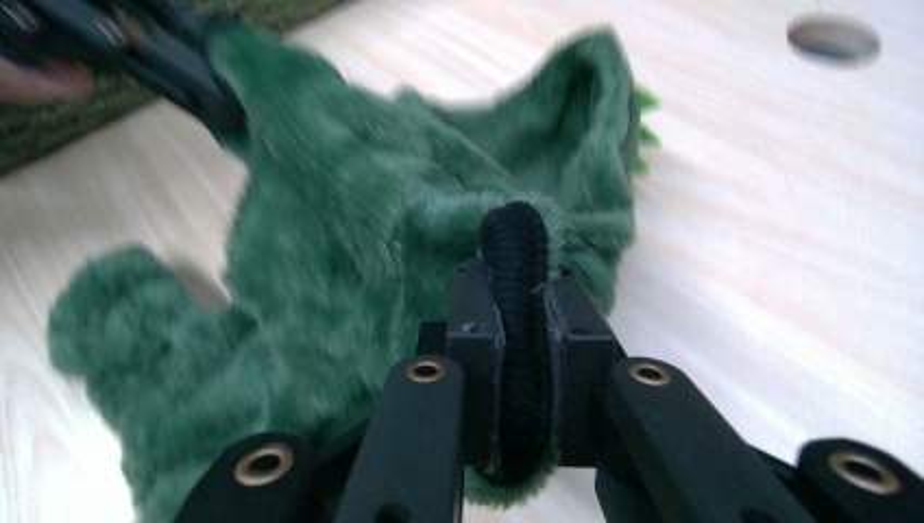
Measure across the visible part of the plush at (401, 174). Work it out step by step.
True span ≈ 25.1 cm
Edge pixels: (49, 345), (626, 66)
Span in pixels = √((626 − 49)² + (345 − 66)²) = 641 px
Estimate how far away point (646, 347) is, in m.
0.192
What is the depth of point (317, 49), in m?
0.334
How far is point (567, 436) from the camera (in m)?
0.074
